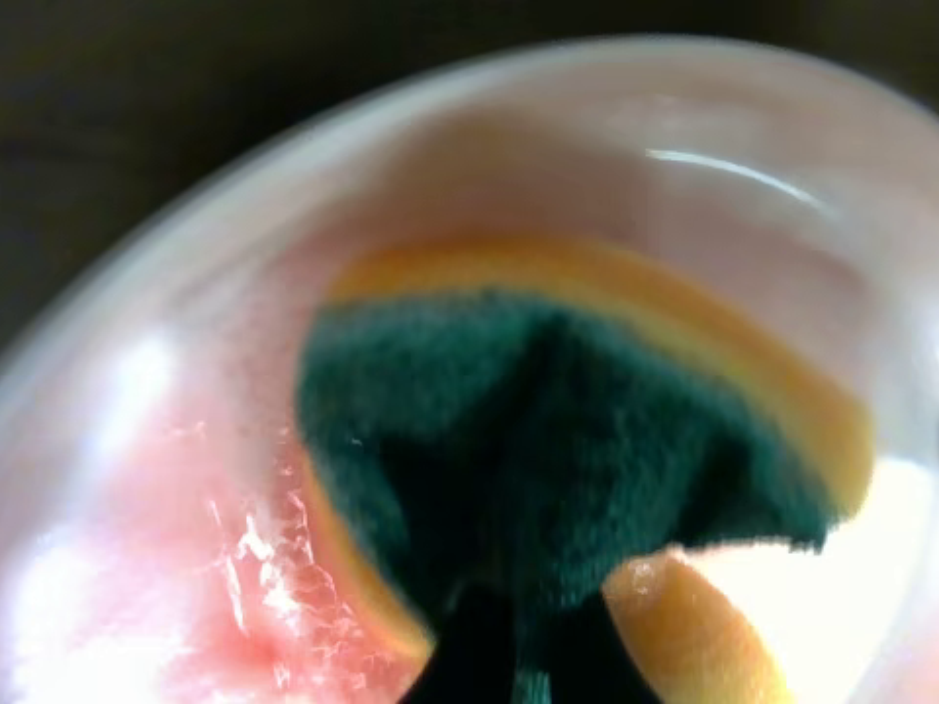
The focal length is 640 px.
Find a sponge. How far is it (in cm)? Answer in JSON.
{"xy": [560, 423], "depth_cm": 9.7}
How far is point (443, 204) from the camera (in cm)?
9.2
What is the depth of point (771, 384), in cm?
11.6
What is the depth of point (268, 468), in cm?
9.6
